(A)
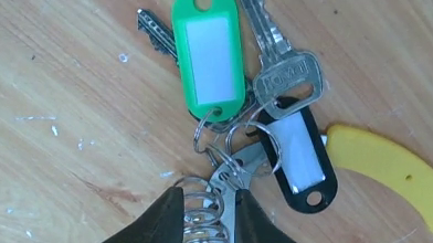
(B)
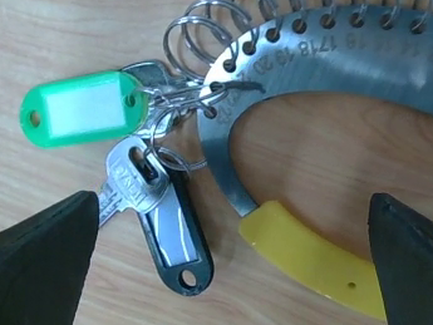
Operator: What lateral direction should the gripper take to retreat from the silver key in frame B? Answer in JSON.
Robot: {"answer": "right"}
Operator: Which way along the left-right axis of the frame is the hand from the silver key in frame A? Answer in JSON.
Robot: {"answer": "left"}
